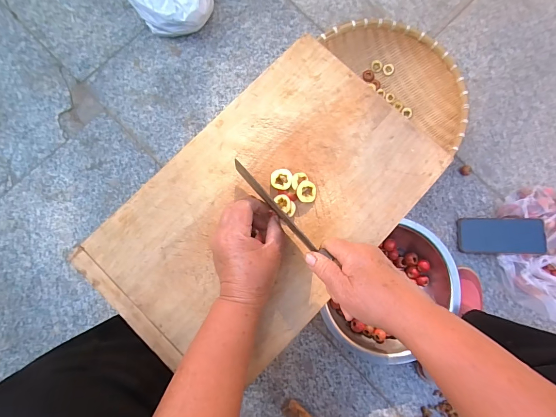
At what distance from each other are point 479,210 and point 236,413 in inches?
27.53

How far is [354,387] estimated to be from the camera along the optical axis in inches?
27.55

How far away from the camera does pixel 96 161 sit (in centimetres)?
76.8

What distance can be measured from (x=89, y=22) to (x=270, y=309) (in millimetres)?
847

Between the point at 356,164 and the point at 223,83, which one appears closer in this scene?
the point at 356,164

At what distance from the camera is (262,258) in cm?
37.4

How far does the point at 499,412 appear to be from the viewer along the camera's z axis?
0.258m

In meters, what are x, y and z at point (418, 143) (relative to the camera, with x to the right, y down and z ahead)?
(0.197, -0.091, 0.462)

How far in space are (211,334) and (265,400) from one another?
43.7 cm

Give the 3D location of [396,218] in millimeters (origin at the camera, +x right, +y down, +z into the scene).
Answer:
(161, 13, 447)

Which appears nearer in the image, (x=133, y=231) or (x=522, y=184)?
(x=133, y=231)

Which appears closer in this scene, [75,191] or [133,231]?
[133,231]

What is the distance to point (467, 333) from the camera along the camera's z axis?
0.950 feet

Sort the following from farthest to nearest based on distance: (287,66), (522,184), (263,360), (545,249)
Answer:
(522,184) > (545,249) > (287,66) > (263,360)

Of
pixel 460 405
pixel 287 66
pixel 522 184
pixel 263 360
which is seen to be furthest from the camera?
pixel 522 184

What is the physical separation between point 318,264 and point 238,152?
0.640 ft

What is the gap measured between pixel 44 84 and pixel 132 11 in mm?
279

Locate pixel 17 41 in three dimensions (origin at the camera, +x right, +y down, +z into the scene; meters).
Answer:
(-0.641, -0.412, 0.813)

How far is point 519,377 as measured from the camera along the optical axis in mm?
264

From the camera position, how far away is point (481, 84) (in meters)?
0.796

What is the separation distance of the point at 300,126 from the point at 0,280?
2.455ft

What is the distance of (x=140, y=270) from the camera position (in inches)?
17.12

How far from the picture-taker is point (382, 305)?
30.4cm
